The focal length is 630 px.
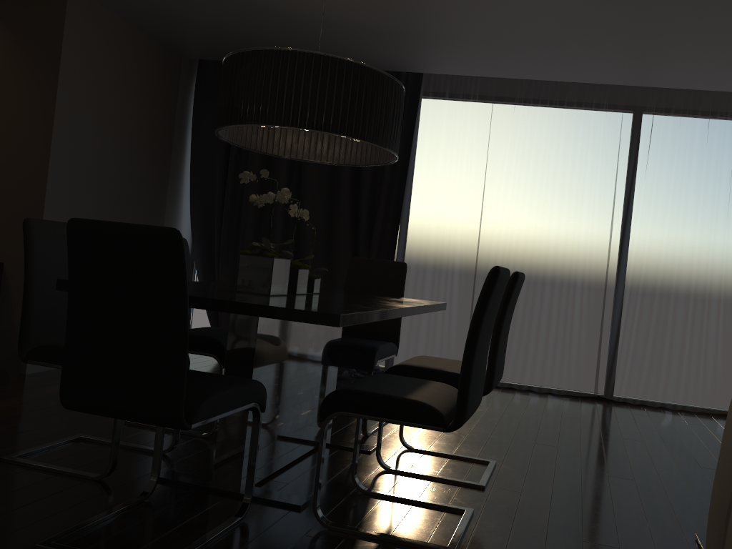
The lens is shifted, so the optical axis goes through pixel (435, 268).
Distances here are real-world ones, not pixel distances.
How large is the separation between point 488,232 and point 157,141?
9.27 feet

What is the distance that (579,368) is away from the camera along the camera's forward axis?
5.26 meters

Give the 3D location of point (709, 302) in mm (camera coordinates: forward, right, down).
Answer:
(5185, 2262, 278)

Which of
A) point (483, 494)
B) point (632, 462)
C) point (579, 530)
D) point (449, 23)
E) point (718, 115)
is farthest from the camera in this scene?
point (718, 115)

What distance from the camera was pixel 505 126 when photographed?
17.7ft

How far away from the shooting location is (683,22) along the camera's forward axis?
3613 mm

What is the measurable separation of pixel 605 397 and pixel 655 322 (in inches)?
29.6

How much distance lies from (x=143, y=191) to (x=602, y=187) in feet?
12.2

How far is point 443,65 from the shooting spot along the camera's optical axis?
4.80m

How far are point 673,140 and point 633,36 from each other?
5.04 ft

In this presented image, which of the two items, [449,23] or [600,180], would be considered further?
[600,180]

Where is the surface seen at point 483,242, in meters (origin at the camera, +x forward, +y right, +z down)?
(5.39, 0.42, -0.22)

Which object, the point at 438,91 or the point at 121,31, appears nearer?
the point at 121,31

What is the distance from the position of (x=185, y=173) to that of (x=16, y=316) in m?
1.98

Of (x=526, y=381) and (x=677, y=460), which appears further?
(x=526, y=381)

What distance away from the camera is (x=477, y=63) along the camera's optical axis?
4.69 m

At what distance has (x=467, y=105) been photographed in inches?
213

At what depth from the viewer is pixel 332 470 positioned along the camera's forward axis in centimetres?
279

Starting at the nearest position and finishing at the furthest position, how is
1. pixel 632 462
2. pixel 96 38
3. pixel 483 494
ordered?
1. pixel 483 494
2. pixel 632 462
3. pixel 96 38

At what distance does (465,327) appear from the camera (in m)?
5.40

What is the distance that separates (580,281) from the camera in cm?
526

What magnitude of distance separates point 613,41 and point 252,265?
9.15 ft

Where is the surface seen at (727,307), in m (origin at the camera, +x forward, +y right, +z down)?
(5.16, 2.40, 0.32)
